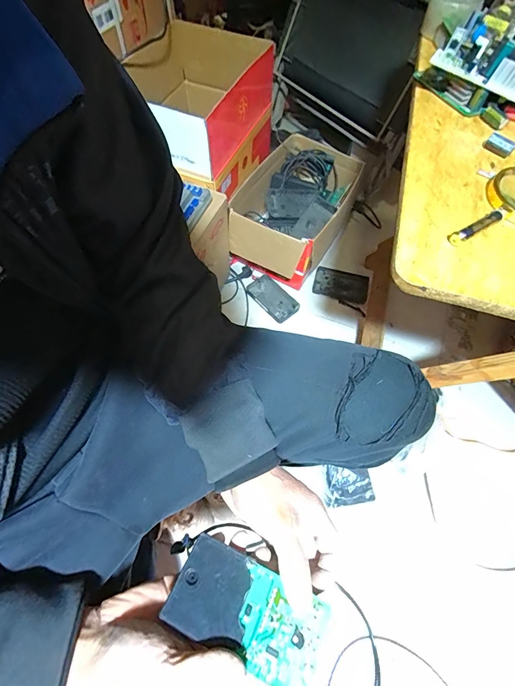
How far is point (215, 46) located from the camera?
0.89 m

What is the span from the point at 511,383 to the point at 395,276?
73.8 centimetres

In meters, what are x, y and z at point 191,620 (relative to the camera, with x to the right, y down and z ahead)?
(-0.053, 0.222, 0.274)

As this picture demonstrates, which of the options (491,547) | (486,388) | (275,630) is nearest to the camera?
(275,630)

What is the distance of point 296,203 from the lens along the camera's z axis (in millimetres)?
995

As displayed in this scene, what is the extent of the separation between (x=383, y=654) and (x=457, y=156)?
32.78 inches

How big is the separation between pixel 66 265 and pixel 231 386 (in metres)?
0.17

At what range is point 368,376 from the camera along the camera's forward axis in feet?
1.24

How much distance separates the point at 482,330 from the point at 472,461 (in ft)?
1.32

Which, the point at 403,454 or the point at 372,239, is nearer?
the point at 403,454

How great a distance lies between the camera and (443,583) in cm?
68.6

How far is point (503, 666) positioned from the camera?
2.057 feet

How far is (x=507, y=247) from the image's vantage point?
377 millimetres

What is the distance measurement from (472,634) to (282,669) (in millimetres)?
633

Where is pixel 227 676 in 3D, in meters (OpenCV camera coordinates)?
(-0.054, 0.600, 0.615)

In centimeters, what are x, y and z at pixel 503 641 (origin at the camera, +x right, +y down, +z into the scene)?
(46.3, 56.3, 64.5)

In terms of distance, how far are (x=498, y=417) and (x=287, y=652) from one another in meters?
0.82

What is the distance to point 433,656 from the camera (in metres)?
0.63

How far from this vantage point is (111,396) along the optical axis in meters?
0.34

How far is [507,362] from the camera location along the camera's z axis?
22.08 inches

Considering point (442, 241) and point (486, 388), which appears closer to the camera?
point (442, 241)

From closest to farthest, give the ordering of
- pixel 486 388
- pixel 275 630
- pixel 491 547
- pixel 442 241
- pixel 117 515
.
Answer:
pixel 275 630 → pixel 117 515 → pixel 442 241 → pixel 491 547 → pixel 486 388

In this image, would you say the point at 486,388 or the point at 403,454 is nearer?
the point at 403,454
